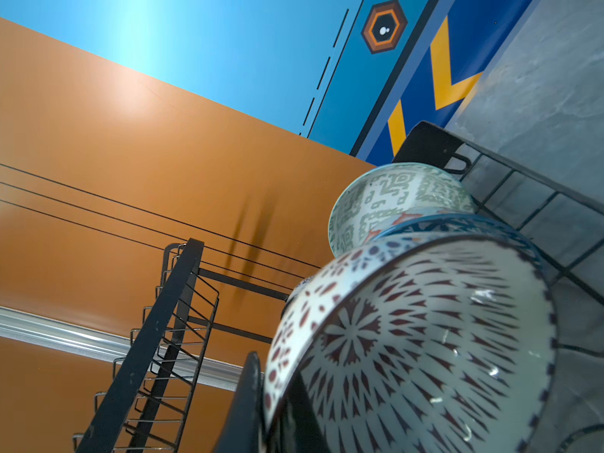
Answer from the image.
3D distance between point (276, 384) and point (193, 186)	372 mm
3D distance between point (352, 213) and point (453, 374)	128 mm
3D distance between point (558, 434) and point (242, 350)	593 mm
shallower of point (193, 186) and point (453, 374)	point (453, 374)
